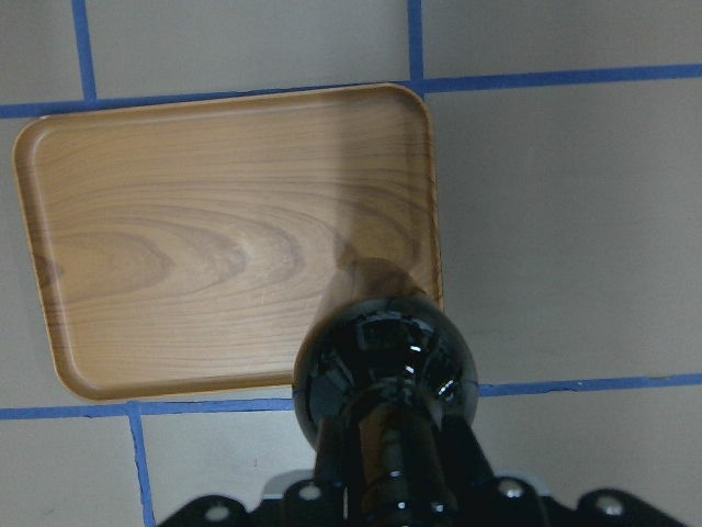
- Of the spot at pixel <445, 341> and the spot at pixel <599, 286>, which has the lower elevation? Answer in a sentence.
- It's the spot at pixel <599, 286>.
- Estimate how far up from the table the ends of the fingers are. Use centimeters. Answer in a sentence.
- The drop is 24.2 centimetres.
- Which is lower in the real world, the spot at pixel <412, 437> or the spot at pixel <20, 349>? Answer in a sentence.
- The spot at pixel <20, 349> is lower.
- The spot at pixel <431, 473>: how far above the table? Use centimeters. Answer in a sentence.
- It's 27.8 centimetres up.
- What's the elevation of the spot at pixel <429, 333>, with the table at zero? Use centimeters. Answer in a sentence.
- It's 20.5 centimetres up.
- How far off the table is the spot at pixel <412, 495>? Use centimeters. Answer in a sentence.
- Its height is 28.6 centimetres.
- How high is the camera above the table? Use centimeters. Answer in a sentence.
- The camera is at 39.0 centimetres.
